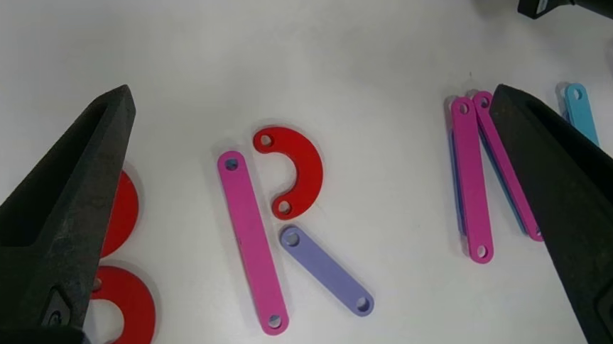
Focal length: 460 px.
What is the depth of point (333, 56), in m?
0.362
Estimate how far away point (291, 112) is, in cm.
34.9
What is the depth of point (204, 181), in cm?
32.9
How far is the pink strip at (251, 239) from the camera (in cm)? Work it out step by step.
Real size ≈ 13.1 cm
Opposite edges: (227, 151), (277, 333)
Size in the image = sqrt((277 - 227)^2 + (333 - 151)^2) = 189 px
Depth = focal length * real size / size in the image = 460 * 13.1 / 189 = 31.9 cm
